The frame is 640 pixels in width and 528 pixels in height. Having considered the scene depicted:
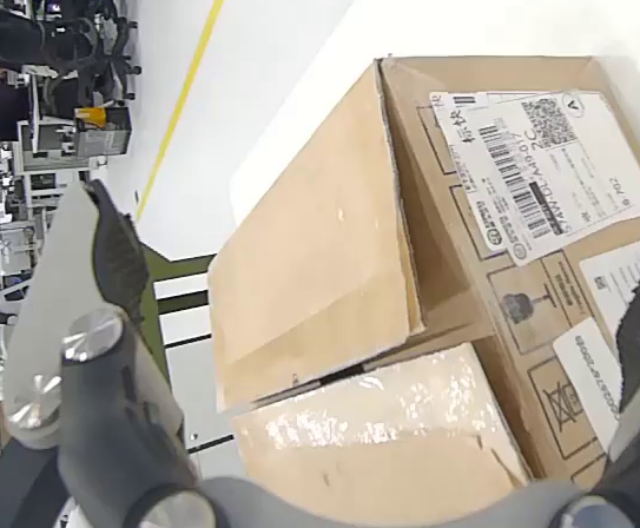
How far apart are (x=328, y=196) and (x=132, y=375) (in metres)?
0.211

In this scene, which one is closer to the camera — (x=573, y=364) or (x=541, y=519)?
(x=541, y=519)

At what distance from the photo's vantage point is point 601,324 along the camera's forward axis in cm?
24.0

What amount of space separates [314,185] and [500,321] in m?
0.128

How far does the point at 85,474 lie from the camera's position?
72 millimetres

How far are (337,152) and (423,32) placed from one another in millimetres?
234

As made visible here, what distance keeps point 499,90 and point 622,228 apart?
0.094 meters

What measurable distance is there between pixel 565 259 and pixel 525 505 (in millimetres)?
199

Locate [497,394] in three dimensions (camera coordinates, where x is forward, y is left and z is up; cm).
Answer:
(22.2, -6.7, -5.1)

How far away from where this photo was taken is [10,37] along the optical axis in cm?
370.3

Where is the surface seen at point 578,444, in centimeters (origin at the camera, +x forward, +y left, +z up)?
(21.4, -9.6, -6.9)

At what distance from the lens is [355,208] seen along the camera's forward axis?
266 millimetres

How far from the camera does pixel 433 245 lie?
0.762 feet

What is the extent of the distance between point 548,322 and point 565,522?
0.185 m

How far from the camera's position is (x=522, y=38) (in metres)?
0.353

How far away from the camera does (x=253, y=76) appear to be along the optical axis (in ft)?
7.815

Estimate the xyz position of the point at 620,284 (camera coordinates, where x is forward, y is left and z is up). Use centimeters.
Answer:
(25.3, -13.9, -1.2)

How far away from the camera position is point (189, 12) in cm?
300.6

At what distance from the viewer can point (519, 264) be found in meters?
0.232
